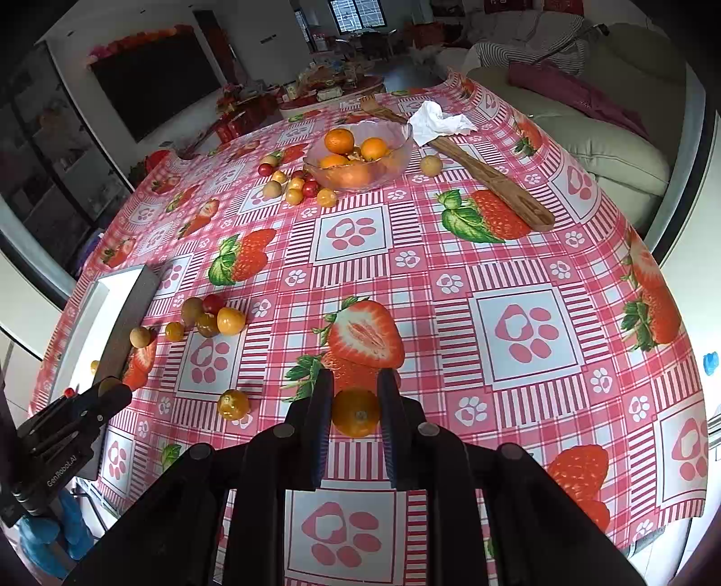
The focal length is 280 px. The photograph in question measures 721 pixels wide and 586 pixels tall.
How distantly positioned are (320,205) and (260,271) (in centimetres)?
10.2

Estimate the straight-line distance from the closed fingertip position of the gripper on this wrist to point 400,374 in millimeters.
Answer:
52

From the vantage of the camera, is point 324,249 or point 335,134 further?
point 335,134

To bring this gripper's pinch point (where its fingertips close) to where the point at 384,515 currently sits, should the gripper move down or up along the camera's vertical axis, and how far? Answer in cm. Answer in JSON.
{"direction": "down", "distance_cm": 8.1}

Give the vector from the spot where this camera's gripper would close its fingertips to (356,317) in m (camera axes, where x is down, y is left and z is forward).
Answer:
(-0.030, -0.001, 0.074)

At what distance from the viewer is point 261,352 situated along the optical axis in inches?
8.20

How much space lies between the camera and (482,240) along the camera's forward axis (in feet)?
0.695

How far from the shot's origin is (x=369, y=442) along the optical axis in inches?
5.99

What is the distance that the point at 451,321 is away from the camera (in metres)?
0.182

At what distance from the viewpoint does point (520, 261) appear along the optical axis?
0.191 m

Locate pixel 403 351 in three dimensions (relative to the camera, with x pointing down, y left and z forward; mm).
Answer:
(28, -33, 179)

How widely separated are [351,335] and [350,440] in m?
0.074

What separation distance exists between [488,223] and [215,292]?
0.276 meters

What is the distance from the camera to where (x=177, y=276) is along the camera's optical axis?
1.011ft

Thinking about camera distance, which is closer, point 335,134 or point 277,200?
point 335,134

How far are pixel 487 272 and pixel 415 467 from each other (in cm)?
17.2

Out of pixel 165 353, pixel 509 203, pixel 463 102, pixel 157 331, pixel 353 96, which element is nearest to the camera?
pixel 509 203

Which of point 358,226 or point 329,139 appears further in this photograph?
point 329,139

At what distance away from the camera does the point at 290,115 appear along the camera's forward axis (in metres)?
1.454

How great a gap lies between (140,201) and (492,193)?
73.0cm

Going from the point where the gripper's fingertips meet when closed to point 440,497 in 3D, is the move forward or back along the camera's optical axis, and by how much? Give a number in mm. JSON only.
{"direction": "back", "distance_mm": 81}

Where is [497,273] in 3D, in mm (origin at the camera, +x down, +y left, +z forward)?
(-27, -110, 192)

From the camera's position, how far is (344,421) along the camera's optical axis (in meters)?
0.106

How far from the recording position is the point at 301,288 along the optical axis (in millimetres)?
234

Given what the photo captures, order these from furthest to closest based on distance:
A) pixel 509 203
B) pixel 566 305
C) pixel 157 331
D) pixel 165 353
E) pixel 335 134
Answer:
pixel 335 134, pixel 157 331, pixel 165 353, pixel 509 203, pixel 566 305

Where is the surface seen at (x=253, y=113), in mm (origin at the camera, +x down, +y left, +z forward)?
(-2375, 1212, 2608)

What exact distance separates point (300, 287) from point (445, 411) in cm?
15.2
